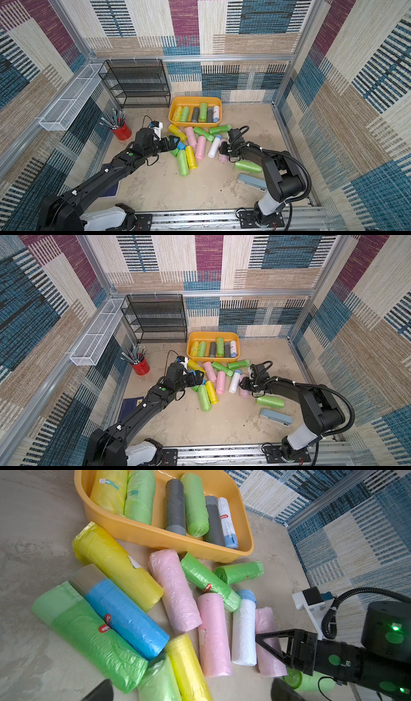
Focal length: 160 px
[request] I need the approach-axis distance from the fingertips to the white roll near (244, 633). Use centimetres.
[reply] About 18.5 centimeters
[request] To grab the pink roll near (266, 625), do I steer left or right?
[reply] Right
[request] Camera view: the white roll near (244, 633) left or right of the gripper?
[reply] Right
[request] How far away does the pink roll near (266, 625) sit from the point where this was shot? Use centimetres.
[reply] About 34.2 centimeters
